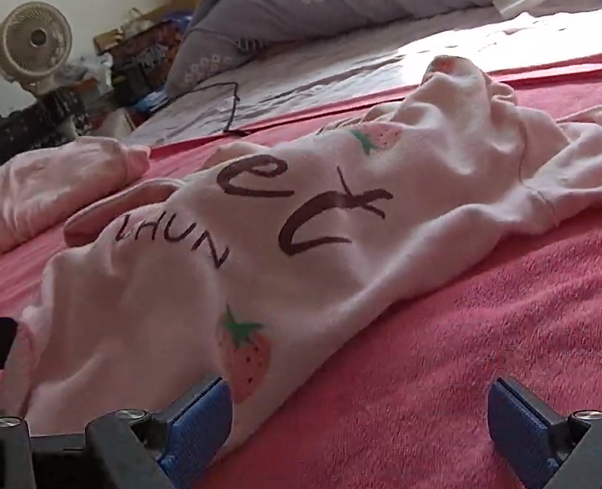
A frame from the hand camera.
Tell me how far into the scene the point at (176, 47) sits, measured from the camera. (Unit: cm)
About 221.7 cm
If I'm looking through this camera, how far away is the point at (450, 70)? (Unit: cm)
About 35.1 cm
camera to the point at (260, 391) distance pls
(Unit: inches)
About 7.2 in
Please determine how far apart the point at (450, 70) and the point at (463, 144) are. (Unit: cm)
About 9.2 cm
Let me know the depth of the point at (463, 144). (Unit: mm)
About 284 mm
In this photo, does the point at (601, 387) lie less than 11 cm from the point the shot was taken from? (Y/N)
N
